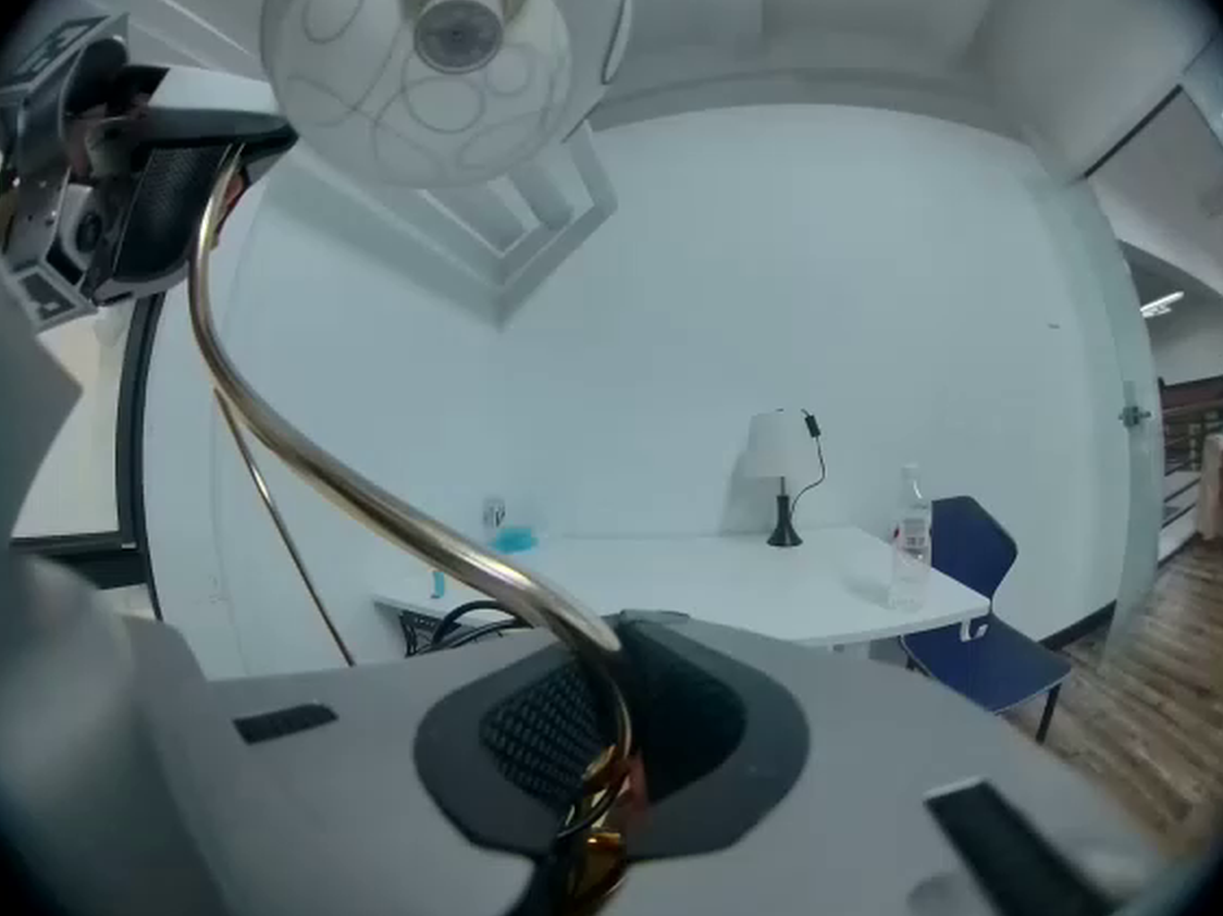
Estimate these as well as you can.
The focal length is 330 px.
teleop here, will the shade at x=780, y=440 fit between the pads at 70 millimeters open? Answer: no
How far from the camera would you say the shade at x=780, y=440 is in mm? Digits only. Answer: 785
